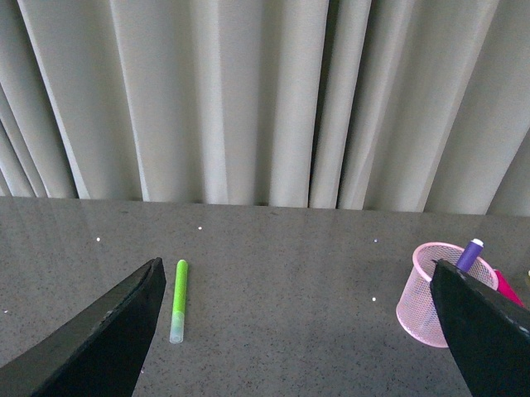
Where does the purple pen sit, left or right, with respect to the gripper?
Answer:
right
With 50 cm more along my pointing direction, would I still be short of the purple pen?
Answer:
no
